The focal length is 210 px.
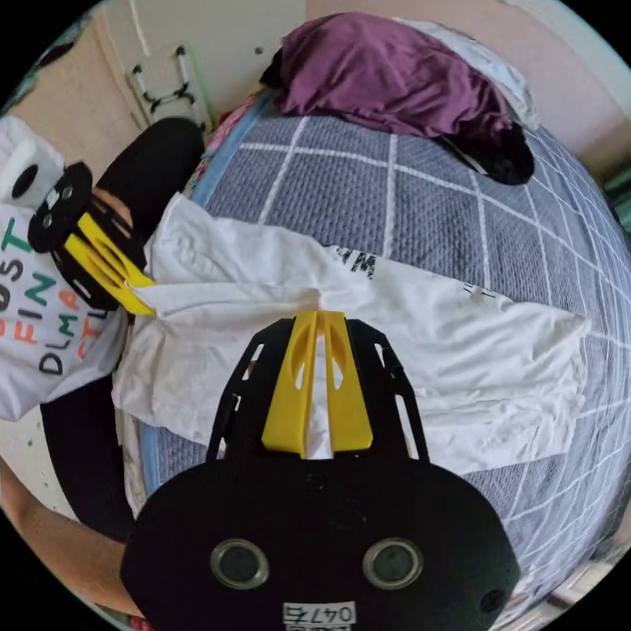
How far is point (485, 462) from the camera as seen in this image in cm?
19.3

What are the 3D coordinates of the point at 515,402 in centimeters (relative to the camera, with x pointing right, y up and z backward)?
(28.0, -12.4, -20.7)

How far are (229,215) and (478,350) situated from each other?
14.06 inches

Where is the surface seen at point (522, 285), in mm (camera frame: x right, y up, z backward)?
(315, 46, -235)

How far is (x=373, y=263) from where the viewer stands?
0.232 m

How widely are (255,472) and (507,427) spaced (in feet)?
1.128

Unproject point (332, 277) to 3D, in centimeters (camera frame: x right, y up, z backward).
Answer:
(1.7, 4.0, -22.7)

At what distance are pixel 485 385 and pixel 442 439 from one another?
3.45 inches

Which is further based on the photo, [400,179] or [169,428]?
[400,179]

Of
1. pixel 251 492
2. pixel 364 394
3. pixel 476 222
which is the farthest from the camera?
pixel 476 222

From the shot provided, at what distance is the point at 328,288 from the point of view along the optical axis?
22.6cm

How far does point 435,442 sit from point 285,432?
22.3 centimetres

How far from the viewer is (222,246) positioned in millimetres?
220

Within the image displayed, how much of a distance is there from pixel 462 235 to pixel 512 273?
0.103m

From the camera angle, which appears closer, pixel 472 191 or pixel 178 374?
pixel 178 374

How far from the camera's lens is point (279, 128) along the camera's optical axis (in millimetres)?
275

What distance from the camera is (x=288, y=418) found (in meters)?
0.066

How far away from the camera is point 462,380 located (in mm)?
209

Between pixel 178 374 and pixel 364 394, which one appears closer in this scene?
pixel 364 394

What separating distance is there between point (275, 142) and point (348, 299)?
0.277m

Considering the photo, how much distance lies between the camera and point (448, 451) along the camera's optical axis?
192mm

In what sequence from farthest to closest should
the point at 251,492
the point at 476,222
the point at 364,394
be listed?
the point at 476,222 → the point at 364,394 → the point at 251,492

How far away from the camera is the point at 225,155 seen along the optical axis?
271 millimetres
